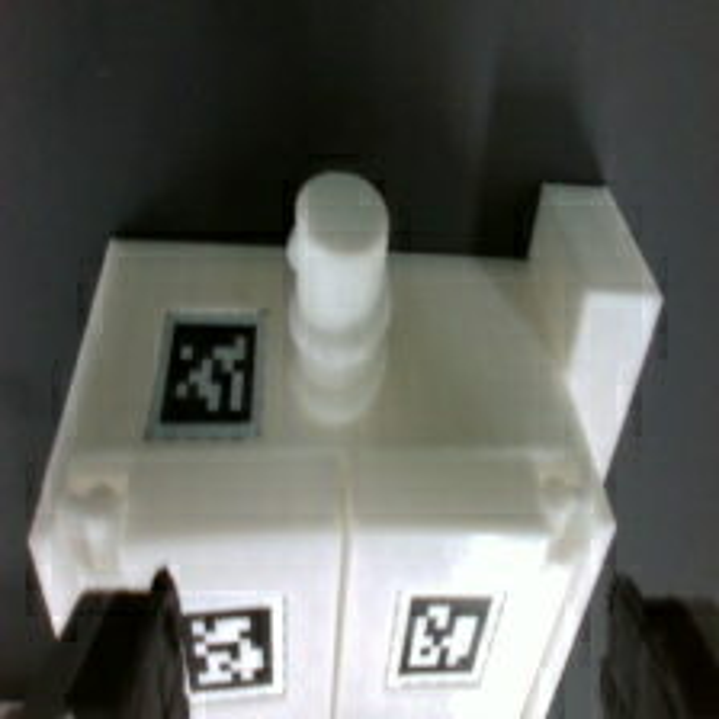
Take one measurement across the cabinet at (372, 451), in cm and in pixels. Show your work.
True size ≈ 14.2 cm
Endpoints: (58, 434), (609, 464)
Apparent size = √((609 − 58)² + (464 − 434)²) = 552 px
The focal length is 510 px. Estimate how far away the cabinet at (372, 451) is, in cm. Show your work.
Distance from the camera = focal length × true size / apparent size = 510 × 14.2 / 552 = 13.1 cm
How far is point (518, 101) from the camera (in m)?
0.137
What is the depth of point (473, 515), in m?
0.110
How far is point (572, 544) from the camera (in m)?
0.116
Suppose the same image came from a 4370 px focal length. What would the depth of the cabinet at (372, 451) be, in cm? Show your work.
Distance from the camera = focal length × true size / apparent size = 4370 × 14.2 / 552 = 112.4 cm
